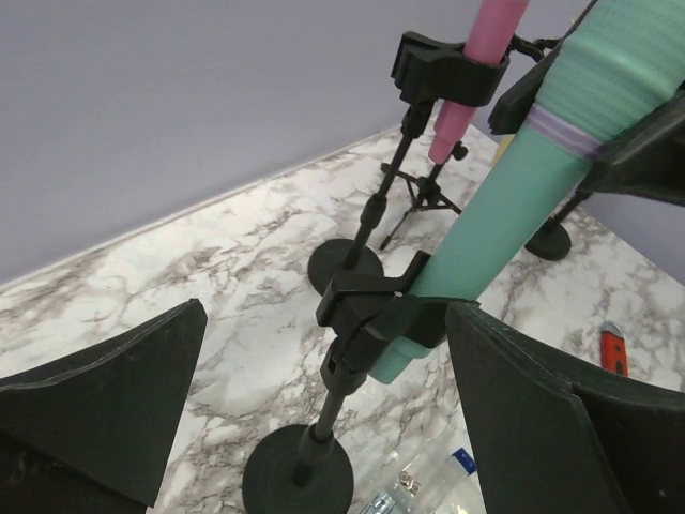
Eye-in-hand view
Euclidean distance to the teal microphone at (617, 69) from fingertips	5.3 inches
depth of the pink microphone at (498, 18)	12.9 inches
the pink microphone at (498, 18) lateral position vs fingertips	right by 5.0 inches
